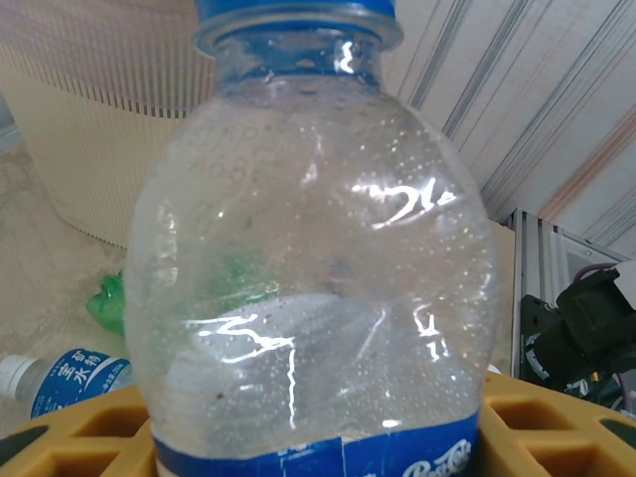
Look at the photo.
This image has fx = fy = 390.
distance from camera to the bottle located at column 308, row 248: 0.05 meters
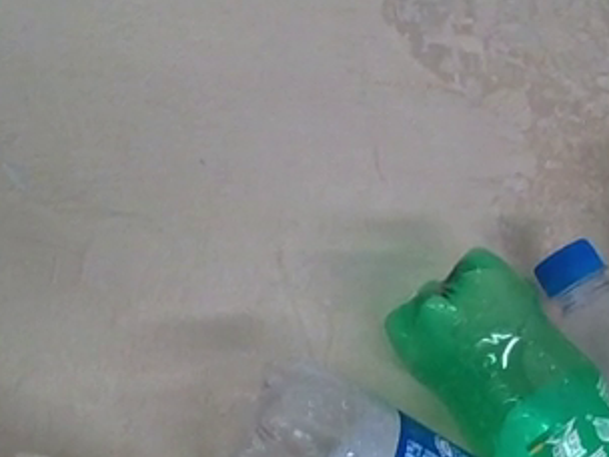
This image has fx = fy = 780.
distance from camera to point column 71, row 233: 0.31 meters
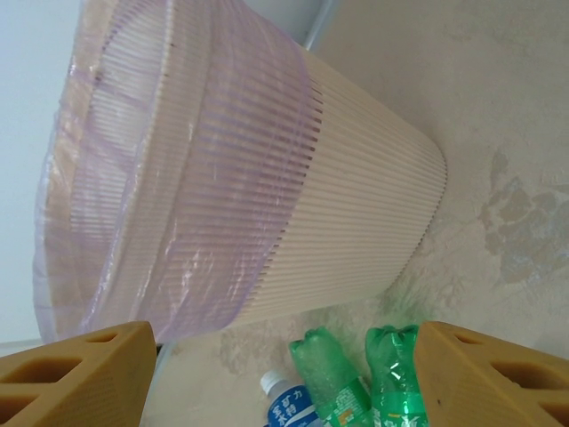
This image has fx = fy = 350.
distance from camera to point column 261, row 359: 0.53 meters
